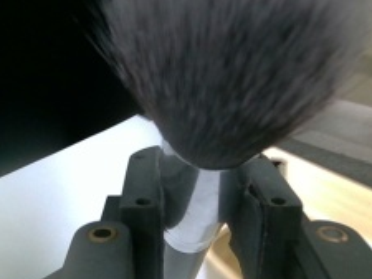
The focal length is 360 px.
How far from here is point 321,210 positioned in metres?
0.440

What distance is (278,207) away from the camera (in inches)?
2.91

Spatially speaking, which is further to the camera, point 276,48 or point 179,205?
point 179,205

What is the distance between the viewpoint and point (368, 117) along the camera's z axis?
60.52 inches

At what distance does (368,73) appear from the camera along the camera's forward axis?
142.3cm

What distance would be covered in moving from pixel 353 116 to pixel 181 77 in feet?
5.638

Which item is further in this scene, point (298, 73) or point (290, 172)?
point (290, 172)

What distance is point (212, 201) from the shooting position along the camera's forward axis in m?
0.085

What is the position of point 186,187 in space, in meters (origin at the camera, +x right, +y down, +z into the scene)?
(0.000, 0.011, 0.083)

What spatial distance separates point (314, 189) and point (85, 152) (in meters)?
0.351

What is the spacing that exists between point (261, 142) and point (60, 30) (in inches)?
42.64

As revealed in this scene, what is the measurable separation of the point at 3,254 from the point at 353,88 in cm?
144.6

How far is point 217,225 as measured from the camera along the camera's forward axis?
9.3cm

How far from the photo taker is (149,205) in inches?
2.92

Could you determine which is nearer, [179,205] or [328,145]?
[179,205]

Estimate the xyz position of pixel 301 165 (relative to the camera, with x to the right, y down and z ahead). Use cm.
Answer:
(16.4, 3.8, 52.0)

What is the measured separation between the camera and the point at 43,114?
3.542 ft

